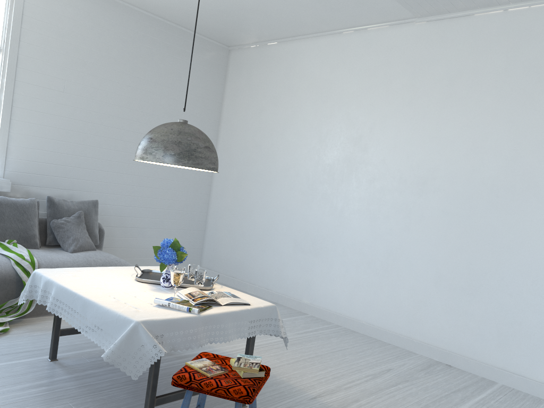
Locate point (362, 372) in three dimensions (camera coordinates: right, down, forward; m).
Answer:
(0.82, 1.45, 4.28)

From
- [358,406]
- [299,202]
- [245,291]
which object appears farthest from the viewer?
[245,291]

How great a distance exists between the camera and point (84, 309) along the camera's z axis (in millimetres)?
2867

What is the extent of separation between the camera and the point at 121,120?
6.36 meters

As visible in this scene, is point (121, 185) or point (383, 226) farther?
point (121, 185)

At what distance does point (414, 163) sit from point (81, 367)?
3883mm

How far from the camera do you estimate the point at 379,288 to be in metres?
5.46

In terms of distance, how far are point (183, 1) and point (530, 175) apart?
4.43 metres

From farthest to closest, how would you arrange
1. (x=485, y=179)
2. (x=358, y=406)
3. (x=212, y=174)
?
1. (x=212, y=174)
2. (x=485, y=179)
3. (x=358, y=406)

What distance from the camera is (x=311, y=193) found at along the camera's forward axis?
6.22 metres

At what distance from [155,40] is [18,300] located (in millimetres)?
4003

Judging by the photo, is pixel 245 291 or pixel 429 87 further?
pixel 245 291

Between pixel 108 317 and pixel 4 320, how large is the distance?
1977mm

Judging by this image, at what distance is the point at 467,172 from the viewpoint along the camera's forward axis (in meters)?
4.86

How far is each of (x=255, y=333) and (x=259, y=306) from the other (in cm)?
19

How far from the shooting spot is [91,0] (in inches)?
230

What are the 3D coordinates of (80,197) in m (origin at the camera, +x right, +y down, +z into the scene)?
(-2.48, -0.19, 6.09)

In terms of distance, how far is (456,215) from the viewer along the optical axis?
491cm

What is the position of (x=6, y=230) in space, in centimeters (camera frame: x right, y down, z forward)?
(-274, 19, 486)

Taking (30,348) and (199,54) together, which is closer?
(30,348)

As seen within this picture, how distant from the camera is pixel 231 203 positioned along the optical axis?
727 centimetres

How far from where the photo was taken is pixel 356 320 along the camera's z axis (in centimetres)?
562

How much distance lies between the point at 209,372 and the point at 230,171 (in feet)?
17.0
